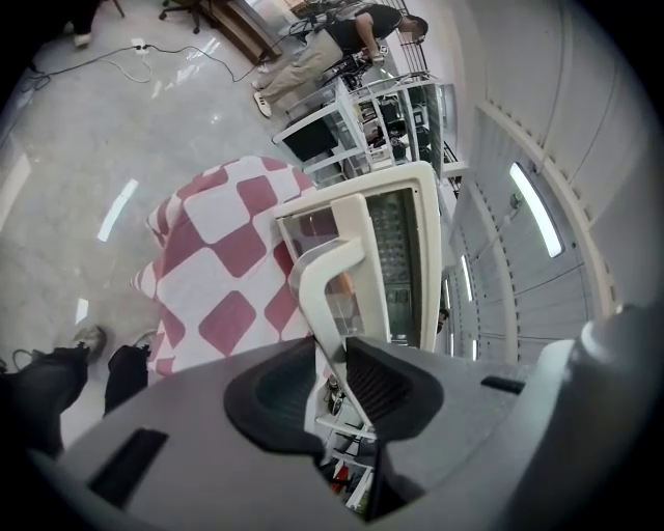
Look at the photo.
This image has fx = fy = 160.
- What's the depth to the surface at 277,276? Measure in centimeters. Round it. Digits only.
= 29
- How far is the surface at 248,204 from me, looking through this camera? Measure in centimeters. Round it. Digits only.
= 24
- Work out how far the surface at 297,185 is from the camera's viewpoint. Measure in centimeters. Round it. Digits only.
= 36
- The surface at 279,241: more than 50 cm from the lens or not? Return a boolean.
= false
